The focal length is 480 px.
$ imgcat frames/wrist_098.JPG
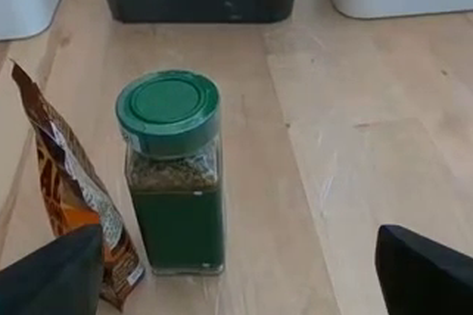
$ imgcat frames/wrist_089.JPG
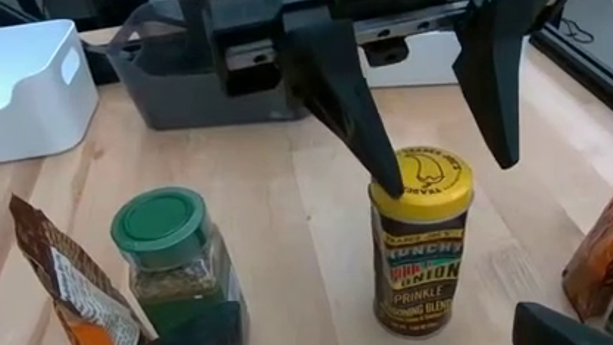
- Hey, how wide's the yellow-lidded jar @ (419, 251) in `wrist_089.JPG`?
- ~44 mm
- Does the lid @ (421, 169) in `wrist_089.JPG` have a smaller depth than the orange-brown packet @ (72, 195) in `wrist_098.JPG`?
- no
